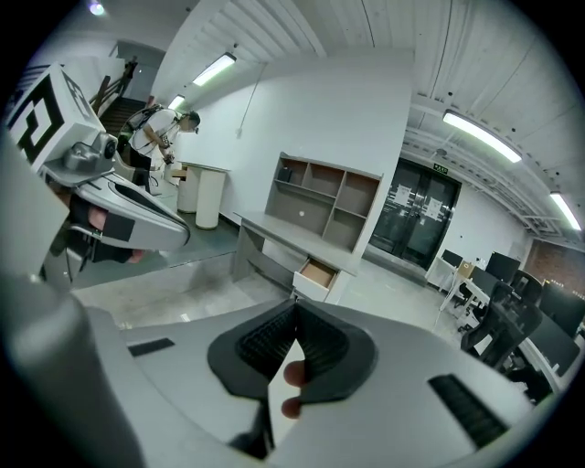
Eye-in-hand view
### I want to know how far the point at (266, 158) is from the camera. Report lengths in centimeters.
141

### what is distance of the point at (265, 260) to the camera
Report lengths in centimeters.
131

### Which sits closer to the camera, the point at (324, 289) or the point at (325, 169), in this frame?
point at (324, 289)

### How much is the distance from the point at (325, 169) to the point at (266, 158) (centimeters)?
73

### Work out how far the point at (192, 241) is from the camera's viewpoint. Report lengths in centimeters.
122

